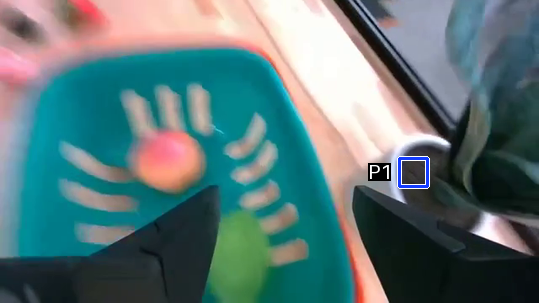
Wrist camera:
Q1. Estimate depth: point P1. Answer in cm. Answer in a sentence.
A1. It's roughly 22.9 cm from the lens.

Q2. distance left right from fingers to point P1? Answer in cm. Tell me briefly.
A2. Estimate: 11.6 cm right.

